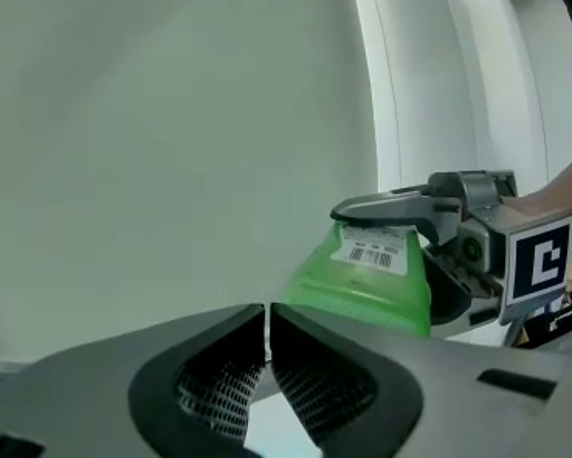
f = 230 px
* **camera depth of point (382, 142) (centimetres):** 54.5
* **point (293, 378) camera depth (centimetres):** 9.5
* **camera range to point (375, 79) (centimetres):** 50.6
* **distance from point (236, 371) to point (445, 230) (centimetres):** 18.7
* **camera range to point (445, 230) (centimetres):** 18.1
